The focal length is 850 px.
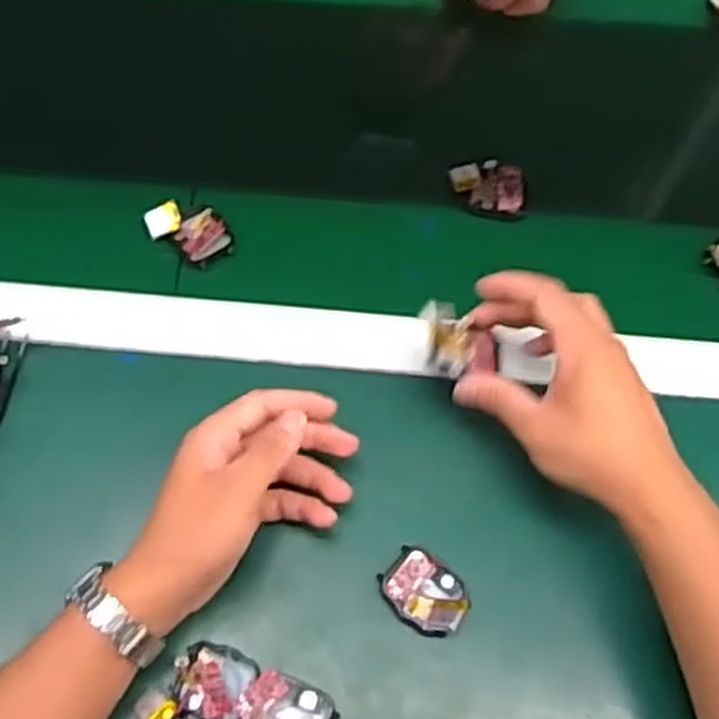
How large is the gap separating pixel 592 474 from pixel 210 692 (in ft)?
0.763

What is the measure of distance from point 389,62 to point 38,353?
0.921m

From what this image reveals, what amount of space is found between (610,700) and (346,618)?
0.146m

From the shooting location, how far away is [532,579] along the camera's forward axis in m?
0.486

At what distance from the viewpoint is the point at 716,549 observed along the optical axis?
0.433 meters

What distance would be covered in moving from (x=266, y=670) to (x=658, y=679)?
0.206 m

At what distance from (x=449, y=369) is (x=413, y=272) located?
0.481 ft

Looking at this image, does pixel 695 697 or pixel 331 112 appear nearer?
pixel 695 697

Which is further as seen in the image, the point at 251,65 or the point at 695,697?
the point at 251,65

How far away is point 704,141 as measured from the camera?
954mm

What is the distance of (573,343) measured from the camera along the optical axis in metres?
0.459

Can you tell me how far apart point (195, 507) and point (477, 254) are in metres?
0.303

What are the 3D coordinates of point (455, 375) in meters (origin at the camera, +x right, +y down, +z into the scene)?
(0.055, 0.010, 0.503)

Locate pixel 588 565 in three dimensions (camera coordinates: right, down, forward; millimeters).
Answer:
(126, 115, 483)

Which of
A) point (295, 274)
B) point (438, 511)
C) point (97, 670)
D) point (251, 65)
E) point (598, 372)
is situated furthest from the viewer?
point (251, 65)

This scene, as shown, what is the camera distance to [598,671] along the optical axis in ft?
1.528

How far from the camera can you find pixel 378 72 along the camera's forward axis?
1315 millimetres

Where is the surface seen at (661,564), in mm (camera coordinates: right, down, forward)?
(150, 103, 439)

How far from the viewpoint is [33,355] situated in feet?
1.765

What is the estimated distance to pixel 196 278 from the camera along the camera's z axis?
584 mm

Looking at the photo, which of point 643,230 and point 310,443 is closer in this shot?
point 310,443

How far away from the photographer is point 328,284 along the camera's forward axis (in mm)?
626

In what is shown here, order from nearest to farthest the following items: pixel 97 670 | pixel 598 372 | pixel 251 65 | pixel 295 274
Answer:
pixel 97 670
pixel 598 372
pixel 295 274
pixel 251 65
